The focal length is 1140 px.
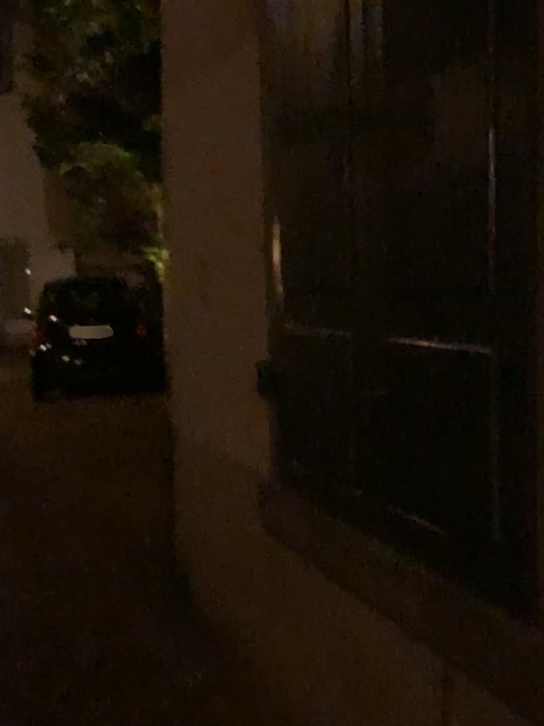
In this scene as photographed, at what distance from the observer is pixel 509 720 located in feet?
6.58

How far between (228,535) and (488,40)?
7.22 ft

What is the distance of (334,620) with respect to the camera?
2.86 m

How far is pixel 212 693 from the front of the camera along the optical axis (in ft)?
12.8

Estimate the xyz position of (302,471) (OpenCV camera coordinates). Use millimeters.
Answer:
(82, 289, 3035)

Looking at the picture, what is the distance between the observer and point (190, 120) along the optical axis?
12.2 feet

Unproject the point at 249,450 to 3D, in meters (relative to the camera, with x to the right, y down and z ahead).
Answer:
(-0.07, 0.28, 3.62)

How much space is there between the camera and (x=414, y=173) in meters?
2.28

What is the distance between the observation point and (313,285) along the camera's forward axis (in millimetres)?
2885

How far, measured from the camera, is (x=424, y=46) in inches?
86.7

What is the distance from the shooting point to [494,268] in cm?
201

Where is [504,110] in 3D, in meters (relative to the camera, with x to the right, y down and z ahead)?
(0.40, -0.43, 1.95)

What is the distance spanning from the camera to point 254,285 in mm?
3661
